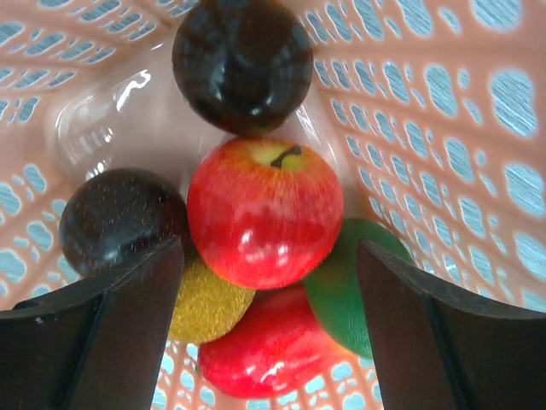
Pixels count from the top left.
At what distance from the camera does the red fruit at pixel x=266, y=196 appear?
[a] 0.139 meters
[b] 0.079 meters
[a]
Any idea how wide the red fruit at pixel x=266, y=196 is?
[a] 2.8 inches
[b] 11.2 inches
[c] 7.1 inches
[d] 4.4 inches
[a]
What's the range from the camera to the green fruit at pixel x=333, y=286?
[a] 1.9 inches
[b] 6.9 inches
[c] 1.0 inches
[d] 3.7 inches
[b]
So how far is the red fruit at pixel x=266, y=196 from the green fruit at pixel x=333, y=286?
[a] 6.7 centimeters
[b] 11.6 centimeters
[a]
